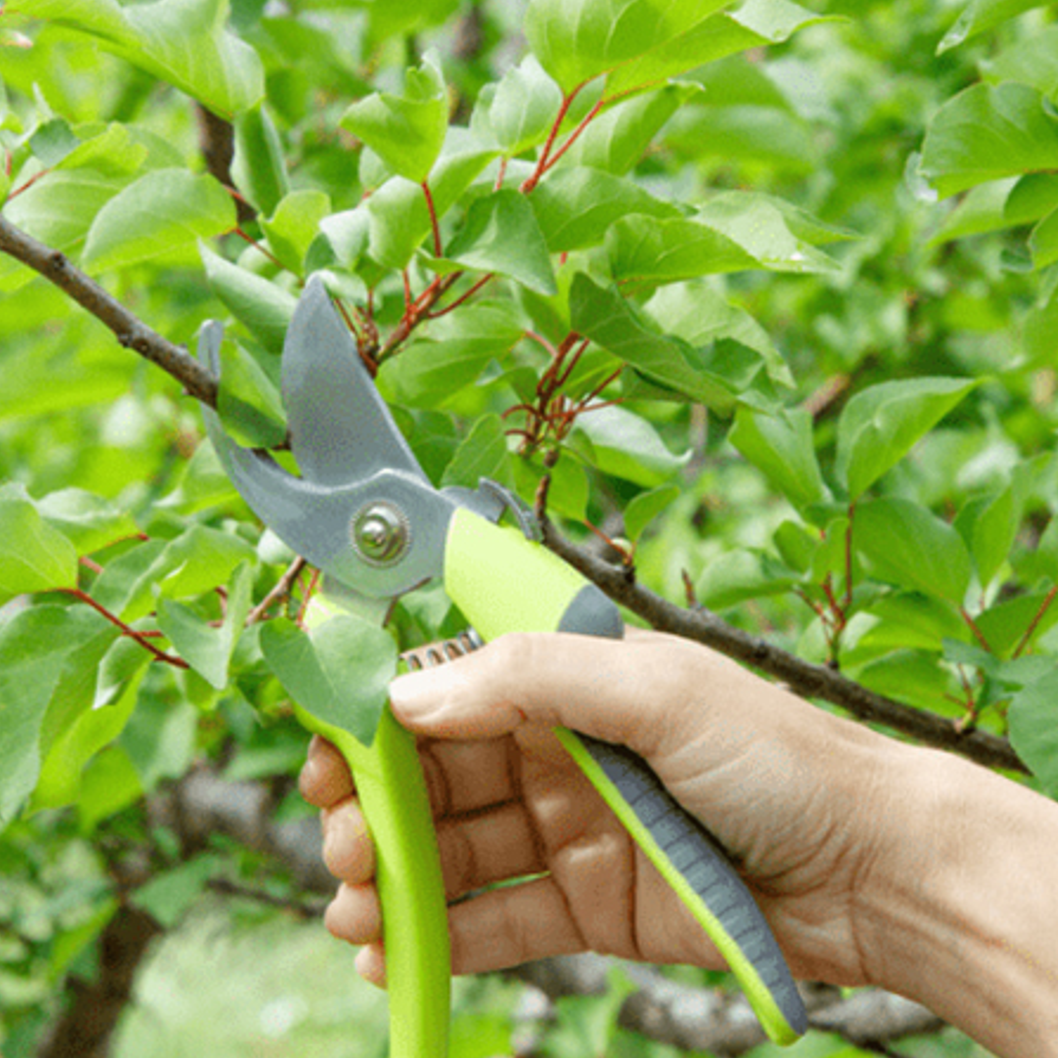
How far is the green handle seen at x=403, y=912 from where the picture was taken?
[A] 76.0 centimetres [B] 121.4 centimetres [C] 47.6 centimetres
C

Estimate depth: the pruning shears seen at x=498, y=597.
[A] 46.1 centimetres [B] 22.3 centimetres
A

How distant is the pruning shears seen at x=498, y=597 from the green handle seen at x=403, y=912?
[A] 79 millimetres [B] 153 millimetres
A

